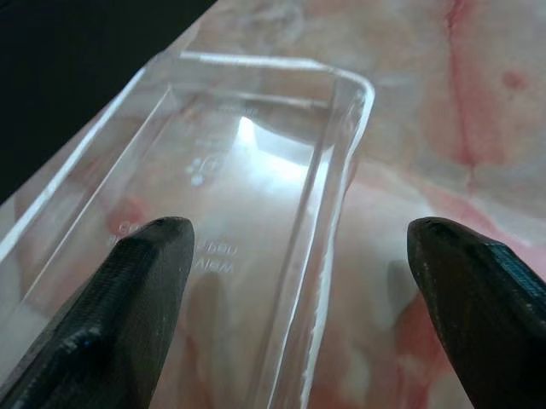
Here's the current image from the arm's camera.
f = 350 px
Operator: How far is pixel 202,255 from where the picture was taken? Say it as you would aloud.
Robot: five inches
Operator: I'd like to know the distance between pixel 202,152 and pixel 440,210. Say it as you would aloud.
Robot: four inches
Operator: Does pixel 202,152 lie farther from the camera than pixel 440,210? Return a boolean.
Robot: true
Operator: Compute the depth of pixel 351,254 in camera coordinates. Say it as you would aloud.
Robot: five inches
